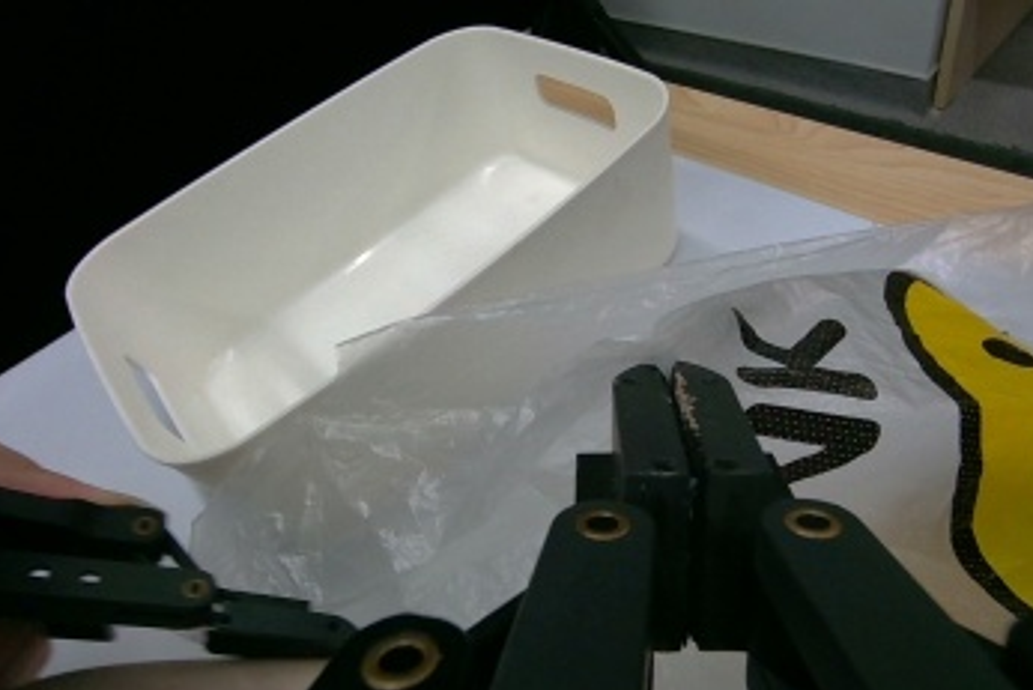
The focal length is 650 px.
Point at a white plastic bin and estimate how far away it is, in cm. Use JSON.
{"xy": [389, 225], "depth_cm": 43.8}
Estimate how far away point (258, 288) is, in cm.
39.7
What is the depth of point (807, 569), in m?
0.060
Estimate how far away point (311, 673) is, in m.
0.173
